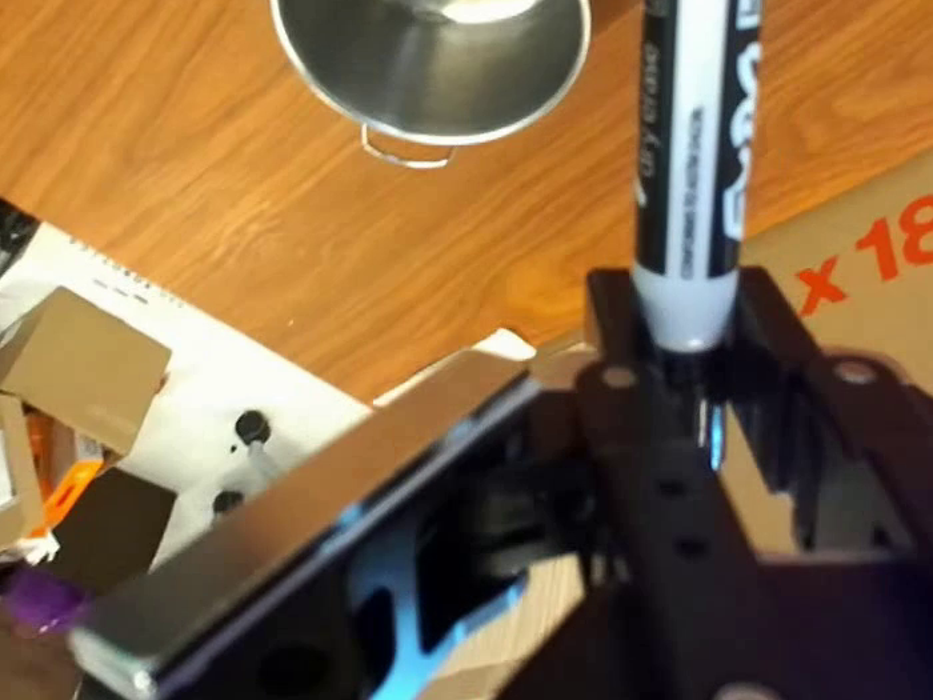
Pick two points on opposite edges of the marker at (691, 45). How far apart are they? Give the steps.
Physical span ≈ 1.5 cm
Endpoints: (642, 44), (758, 48)
Span in the image = sqrt((758 - 642)^2 + (48 - 44)^2) = 116 px
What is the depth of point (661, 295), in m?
0.149
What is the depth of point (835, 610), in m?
0.087
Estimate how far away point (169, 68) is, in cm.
40.4
